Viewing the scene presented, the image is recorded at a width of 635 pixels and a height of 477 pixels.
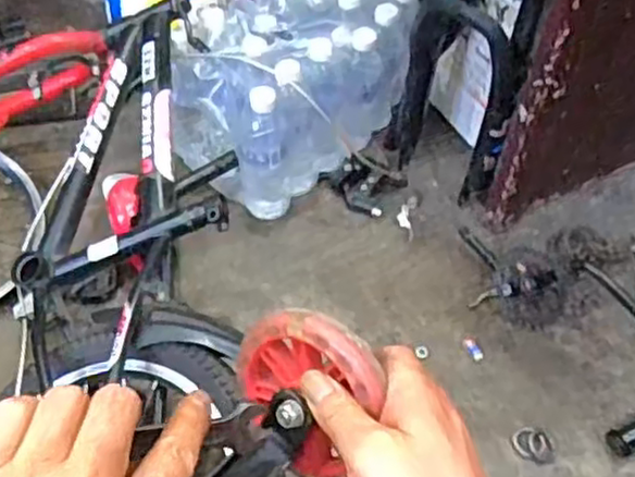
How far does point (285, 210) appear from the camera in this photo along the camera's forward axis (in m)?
1.135

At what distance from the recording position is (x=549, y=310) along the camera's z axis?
1052mm

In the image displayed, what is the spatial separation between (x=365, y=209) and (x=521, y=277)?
0.236 metres

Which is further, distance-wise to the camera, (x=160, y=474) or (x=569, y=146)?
(x=569, y=146)

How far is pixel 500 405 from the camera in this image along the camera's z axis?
3.169ft

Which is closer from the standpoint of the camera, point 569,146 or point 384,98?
point 569,146

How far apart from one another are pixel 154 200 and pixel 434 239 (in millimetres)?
416

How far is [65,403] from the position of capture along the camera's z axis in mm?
321

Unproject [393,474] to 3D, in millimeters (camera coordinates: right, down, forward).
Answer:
(34, 108, 360)

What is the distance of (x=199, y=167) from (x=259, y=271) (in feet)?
0.629

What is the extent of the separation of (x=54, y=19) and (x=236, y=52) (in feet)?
1.765

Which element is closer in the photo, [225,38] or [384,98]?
[225,38]

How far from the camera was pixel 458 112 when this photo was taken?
3.907ft

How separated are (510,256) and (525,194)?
9.2 centimetres

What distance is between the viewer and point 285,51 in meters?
1.045

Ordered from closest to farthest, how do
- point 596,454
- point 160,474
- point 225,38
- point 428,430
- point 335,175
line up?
point 160,474
point 428,430
point 596,454
point 225,38
point 335,175

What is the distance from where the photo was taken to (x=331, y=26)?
43.84 inches

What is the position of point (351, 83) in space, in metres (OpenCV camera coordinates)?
(0.046, -0.216, 1.076)

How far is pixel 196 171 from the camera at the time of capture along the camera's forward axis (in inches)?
43.44

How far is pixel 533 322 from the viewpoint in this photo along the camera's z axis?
41.25 inches

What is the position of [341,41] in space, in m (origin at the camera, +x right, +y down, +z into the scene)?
(0.032, -0.266, 1.047)

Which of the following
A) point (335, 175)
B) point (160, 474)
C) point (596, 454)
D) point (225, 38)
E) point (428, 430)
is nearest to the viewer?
point (160, 474)

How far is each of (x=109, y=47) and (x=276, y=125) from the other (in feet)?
0.868
